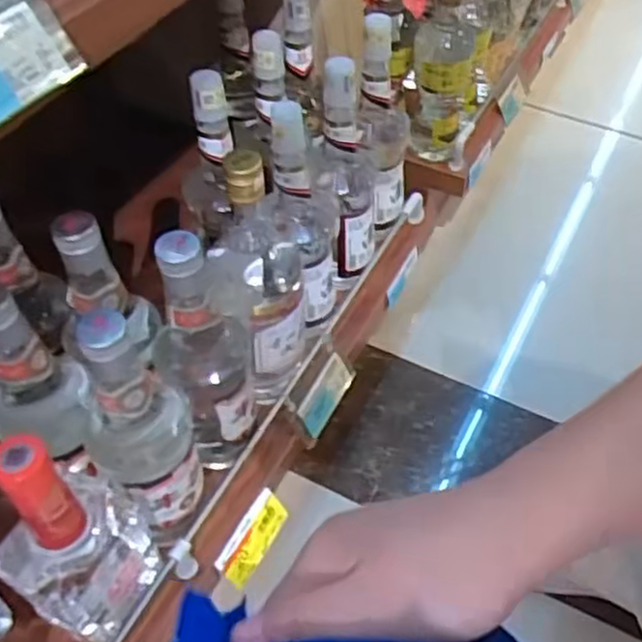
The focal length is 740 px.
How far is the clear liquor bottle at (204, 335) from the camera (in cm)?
60.3
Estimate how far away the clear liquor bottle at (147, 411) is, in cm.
54.1
